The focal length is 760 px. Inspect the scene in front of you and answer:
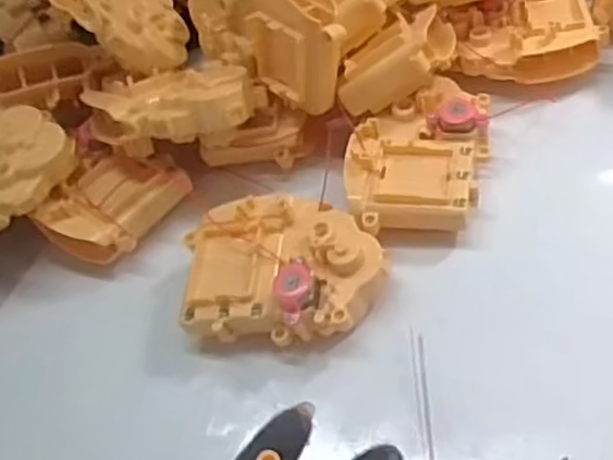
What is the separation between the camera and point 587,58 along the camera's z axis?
1.389 feet

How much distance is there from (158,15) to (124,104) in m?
0.059

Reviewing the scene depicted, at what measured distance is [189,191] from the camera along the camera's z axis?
0.448m

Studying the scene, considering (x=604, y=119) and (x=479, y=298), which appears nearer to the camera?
(x=479, y=298)

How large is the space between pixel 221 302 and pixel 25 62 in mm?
183

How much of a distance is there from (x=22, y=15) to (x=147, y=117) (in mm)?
130

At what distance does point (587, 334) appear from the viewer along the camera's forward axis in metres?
0.346

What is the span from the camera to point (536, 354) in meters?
0.347

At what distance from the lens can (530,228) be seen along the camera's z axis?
0.388 m

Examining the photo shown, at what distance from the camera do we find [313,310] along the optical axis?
360 mm

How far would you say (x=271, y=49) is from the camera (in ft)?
1.344

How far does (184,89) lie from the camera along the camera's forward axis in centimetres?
40.7

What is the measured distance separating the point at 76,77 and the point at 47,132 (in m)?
0.041

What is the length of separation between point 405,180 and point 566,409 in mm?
137

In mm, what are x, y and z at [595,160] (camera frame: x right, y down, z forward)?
(162, -38, 405)

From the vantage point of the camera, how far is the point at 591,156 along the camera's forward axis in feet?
1.336

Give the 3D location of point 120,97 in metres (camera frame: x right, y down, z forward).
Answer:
(-0.095, -0.071, 0.428)

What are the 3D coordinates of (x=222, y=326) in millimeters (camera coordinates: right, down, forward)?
(-36, 44, 377)
